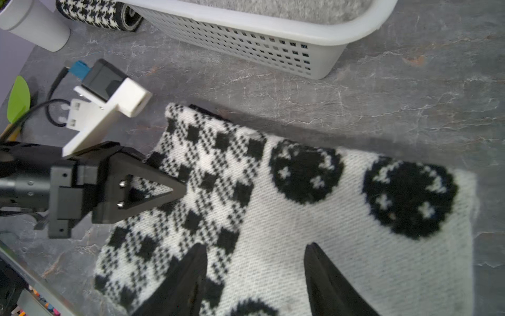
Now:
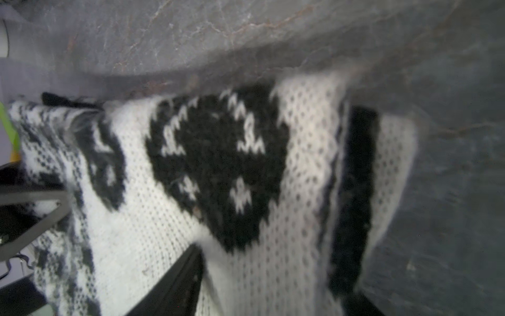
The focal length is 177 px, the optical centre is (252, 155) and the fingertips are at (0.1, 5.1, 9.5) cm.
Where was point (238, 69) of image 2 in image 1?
[280, 116]
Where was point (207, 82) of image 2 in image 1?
[261, 118]
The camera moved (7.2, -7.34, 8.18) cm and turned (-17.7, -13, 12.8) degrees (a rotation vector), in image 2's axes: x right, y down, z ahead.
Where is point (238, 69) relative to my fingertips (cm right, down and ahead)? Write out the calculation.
Match in image 1: (280, 116)
Lens distortion: small
Without the rotation = (280, 116) rotated by (17.7, 13, -12.8) degrees = (312, 36)
Shift in x = 312 - 238 = 74 px
Pixels from centre = 312 - 252 = 60 px
Depth = (focal length * move right - pixels from centre * move ahead) / shift = (177 * 7.2 - 60 * 8.18) / 74 = (1274.4 - 490.8) / 74 = 783.6 / 74 = 10.6 cm
Right of the camera: about -0.8 cm
Down from the camera: about -4.8 cm
Offset = (right, down, depth) - fingertips = (-0.8, -4.8, 10.6) - (0.1, 5.1, 9.5) = (-0.9, -9.9, 1.1) cm
If I closed now, would that point be between the fingertips? no
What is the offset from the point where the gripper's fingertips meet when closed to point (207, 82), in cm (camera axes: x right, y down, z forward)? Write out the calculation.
Match in image 1: (261, 118)
Lens distortion: small
Without the rotation = (261, 118) rotated by (17.7, 13, -12.8) degrees = (289, 46)
Shift in x = 289 - 207 = 82 px
Pixels from centre = 289 - 252 = 37 px
Depth = (focal length * move right - pixels from centre * move ahead) / shift = (177 * 7.2 - 37 * 8.18) / 82 = (1274.4 - 302.66) / 82 = 971.74 / 82 = 11.9 cm
Right of the camera: about -3.0 cm
Down from the camera: about -4.5 cm
Offset = (right, down, depth) - fingertips = (-3.0, -4.5, 11.9) - (0.1, 5.1, 9.5) = (-3.1, -9.6, 2.4) cm
If I closed now, would that point be between the fingertips? no
